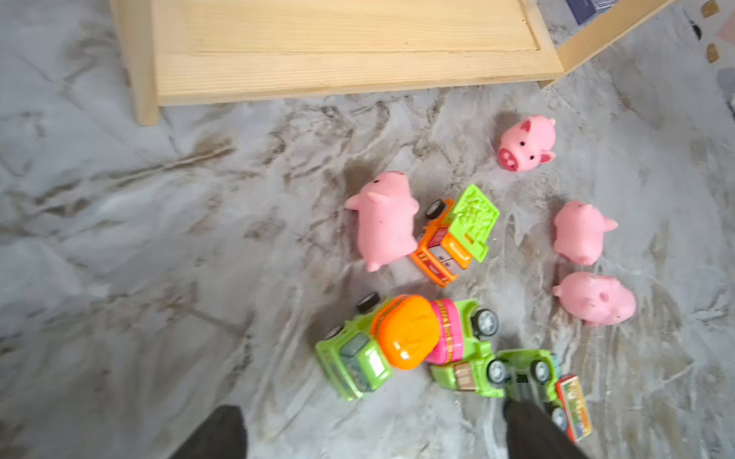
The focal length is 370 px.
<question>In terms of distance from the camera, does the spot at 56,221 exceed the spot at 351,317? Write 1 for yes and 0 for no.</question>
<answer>0</answer>
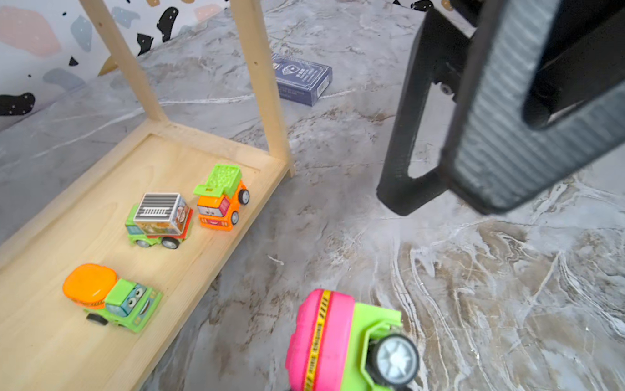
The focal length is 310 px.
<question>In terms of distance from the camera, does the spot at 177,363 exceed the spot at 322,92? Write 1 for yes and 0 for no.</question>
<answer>0</answer>
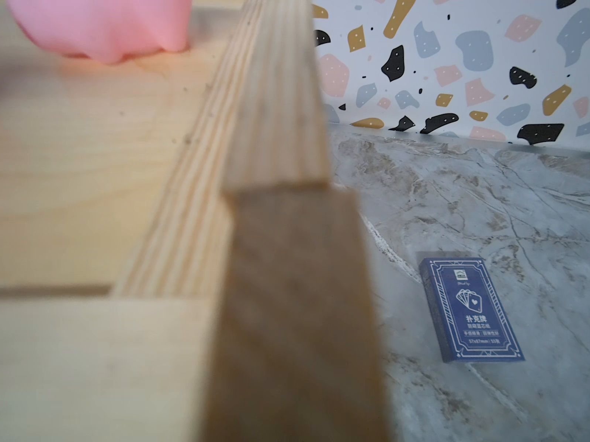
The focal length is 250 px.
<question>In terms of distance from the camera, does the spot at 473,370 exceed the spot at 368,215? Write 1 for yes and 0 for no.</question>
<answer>0</answer>
